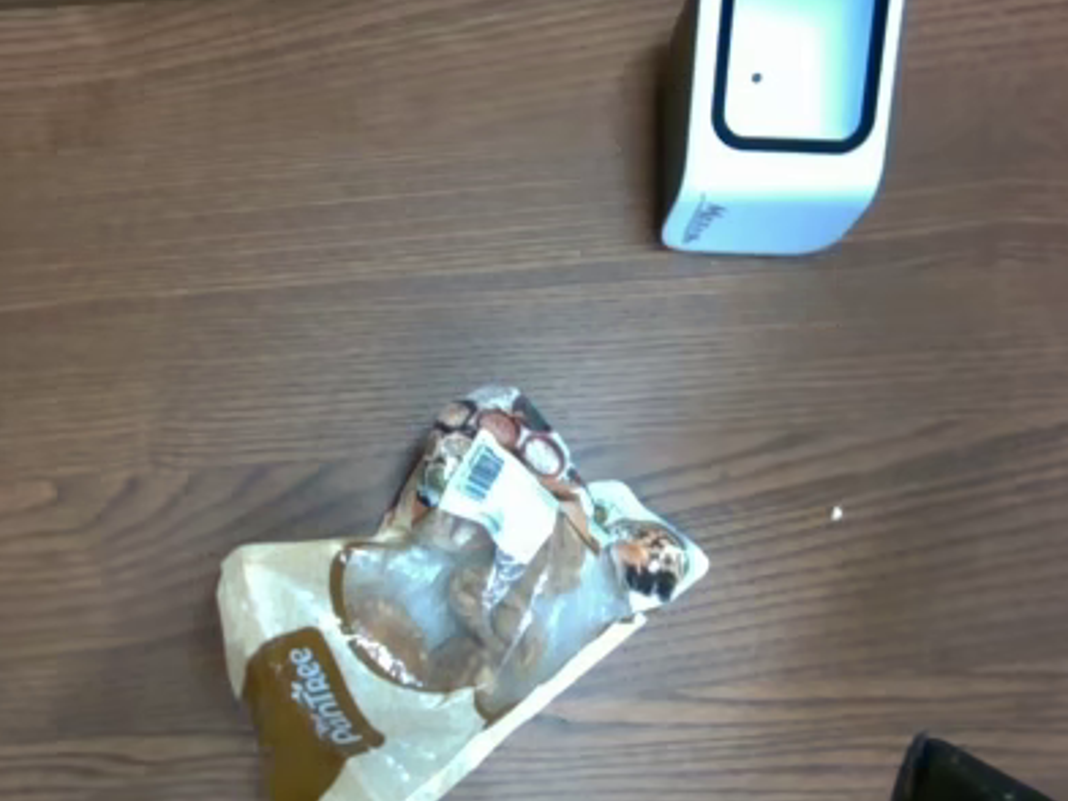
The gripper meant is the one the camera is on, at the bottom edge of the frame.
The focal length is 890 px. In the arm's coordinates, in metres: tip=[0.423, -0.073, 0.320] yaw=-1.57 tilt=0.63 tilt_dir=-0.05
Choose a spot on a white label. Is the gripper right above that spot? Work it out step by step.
White label: at (494, 491)
Going straight down, the gripper lands at: (383, 671)
Gap right in the image ≈ 0.046 m
Gap up in the image ≈ 0.076 m
Image right, in the arm's axes = (cos(yaw), sin(yaw)) = (cos(-1.57), sin(-1.57)) = (0.001, -1.000)
Image up, in the arm's axes = (-sin(yaw), cos(yaw)) = (1.000, 0.001)
Move = gap right × image right + gap up × image up = 0.046 × (0.001, -1.000) + 0.076 × (1.000, 0.001) = (0.076, -0.046) m
Goal = tip + move = (0.423, -0.073) + (0.076, -0.046) = (0.499, -0.119) m
Distance to move = √(0.076² + (-0.046)²) = 0.089 m
Lined up (within 0.02 m)? 0.089 ≥ 0.02, so no
